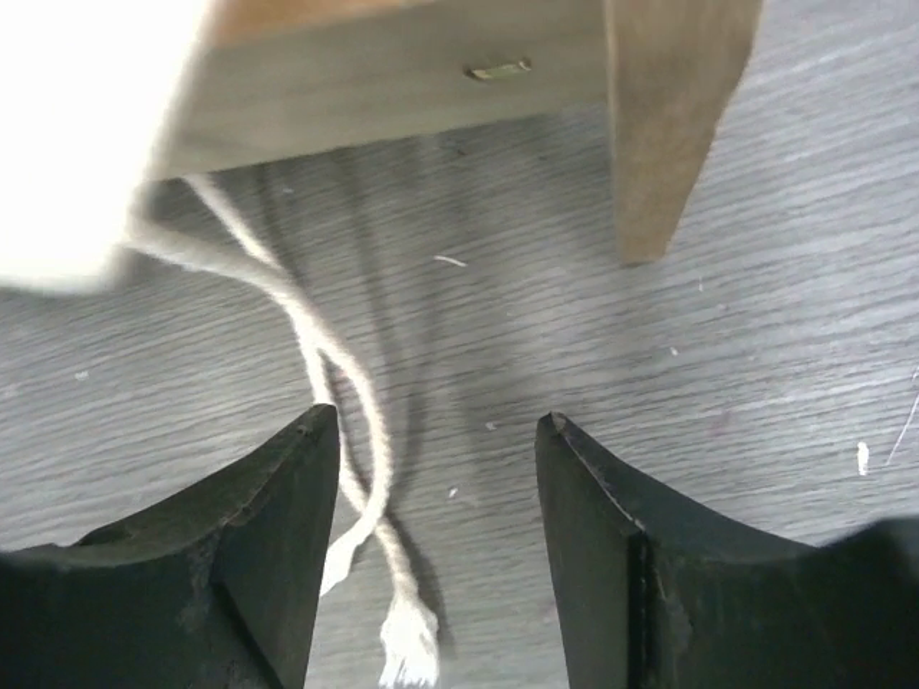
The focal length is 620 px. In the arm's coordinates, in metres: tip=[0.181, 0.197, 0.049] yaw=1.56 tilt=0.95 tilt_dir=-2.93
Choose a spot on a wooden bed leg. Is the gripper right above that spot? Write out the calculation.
Wooden bed leg: at (678, 39)
Where the gripper would land: (477, 418)
Offset right in the image ≈ 0.051 m
Offset up in the image ≈ 0.042 m
Image right, in the arm's axes = (cos(yaw), sin(yaw)) = (cos(1.56), sin(1.56)) = (0.011, 1.000)
Image up, in the arm's axes = (-sin(yaw), cos(yaw)) = (-1.000, 0.011)
Move = offset right × image right + offset up × image up = 0.051 × (0.011, 1.000) + 0.042 × (-1.000, 0.011) = (-0.041, 0.051) m
Goal = tip + move = (0.181, 0.197) + (-0.041, 0.051) = (0.140, 0.248) m
Distance to move = √((-0.041)² + 0.051²) = 0.065 m
Lined up (within 0.02 m)? 0.065 ≥ 0.02, so no
